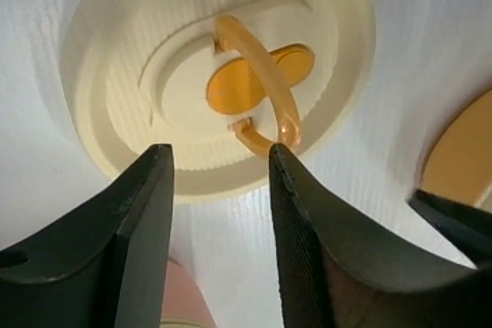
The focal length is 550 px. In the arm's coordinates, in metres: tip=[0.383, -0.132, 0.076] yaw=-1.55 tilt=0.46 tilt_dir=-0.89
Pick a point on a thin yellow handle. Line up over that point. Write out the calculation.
Thin yellow handle: pixel (232, 36)
Spot straight below the gripper: (169, 73)
Error right in the image ≈ 0.020 m
Error up in the image ≈ 0.013 m
Image right, in the arm's axes = (cos(yaw), sin(yaw)) = (cos(-1.55), sin(-1.55)) = (0.021, -1.000)
Image up, in the arm's axes = (-sin(yaw), cos(yaw)) = (1.000, 0.021)
Move = error right × image right + error up × image up = 0.020 × (0.021, -1.000) + 0.013 × (1.000, 0.021) = (0.013, -0.020) m
Goal = tip + move = (0.383, -0.132) + (0.013, -0.020) = (0.396, -0.152) m
Distance to move = √(0.013² + (-0.020)²) = 0.024 m
Already lined up (within 0.02 m)? 0.024 ≥ 0.02, so no
